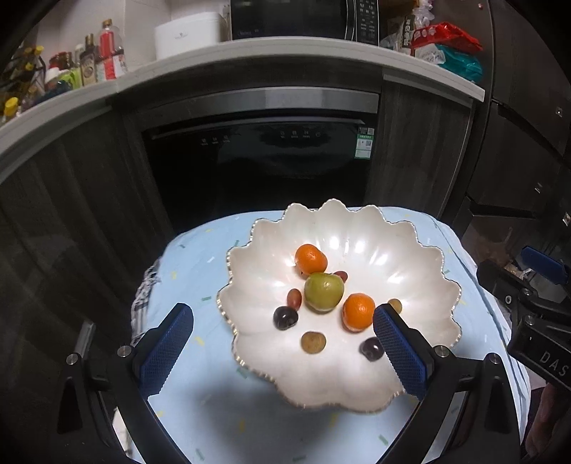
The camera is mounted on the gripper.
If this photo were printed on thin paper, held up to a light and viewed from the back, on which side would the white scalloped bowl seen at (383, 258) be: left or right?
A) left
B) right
A) left
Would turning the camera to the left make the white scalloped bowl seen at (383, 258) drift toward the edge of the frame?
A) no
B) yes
B) yes
